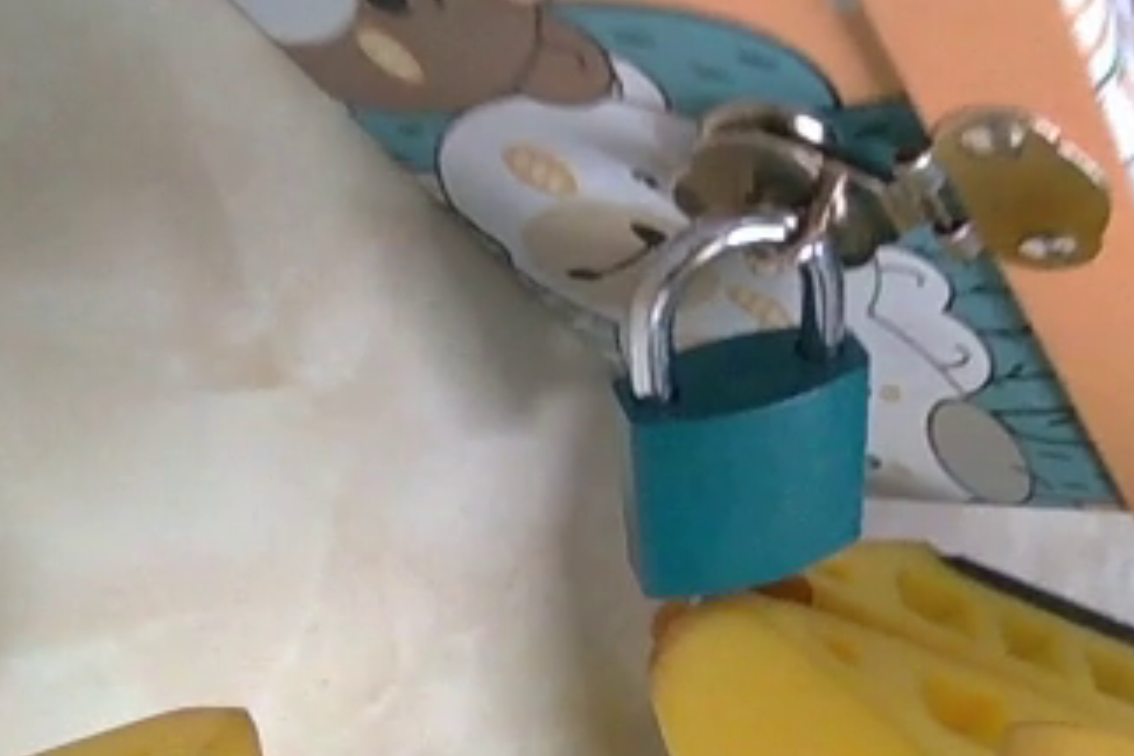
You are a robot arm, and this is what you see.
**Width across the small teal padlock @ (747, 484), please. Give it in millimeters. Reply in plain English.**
The small teal padlock @ (747, 484) measures 23 millimeters across.

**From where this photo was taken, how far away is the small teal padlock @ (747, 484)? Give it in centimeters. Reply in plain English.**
In this image, the depth of the small teal padlock @ (747, 484) is roughly 13.2 centimeters.

